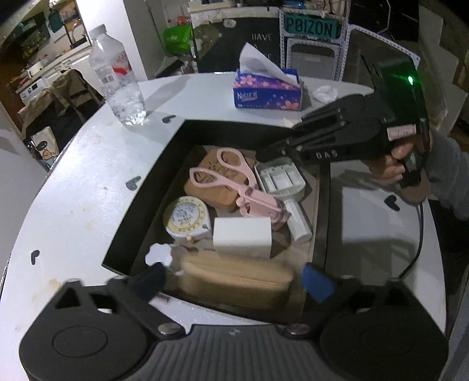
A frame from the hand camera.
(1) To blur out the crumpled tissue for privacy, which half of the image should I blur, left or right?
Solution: right
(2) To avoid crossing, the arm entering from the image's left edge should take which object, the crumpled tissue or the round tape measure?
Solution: the round tape measure
